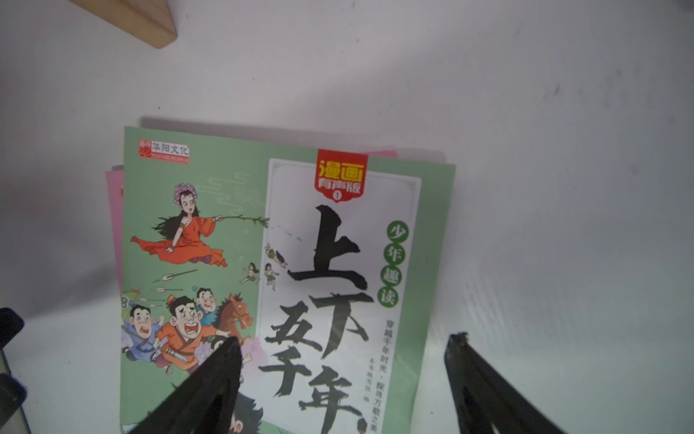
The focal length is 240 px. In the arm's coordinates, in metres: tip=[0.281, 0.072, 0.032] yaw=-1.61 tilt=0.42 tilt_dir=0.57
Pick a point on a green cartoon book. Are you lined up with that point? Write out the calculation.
Green cartoon book: at (283, 245)
Going straight down, the gripper lands at: (355, 315)
Error right in the image ≈ -0.038 m
Error up in the image ≈ 0.031 m
Image right, in the arm's axes = (cos(yaw), sin(yaw)) = (cos(-1.61), sin(-1.61)) = (-0.039, -0.999)
Image up, in the arm's axes = (-sin(yaw), cos(yaw)) = (0.999, -0.039)
Move = error right · image right + error up · image up = -0.038 · (-0.039, -0.999) + 0.031 · (0.999, -0.039) = (0.032, 0.037) m
Target = tip + move = (0.281, 0.072) + (0.032, 0.037) = (0.313, 0.109) m
Distance to move = √(0.032² + 0.037²) = 0.049 m
Lined up (within 0.02 m)? 0.049 ≥ 0.02, so no
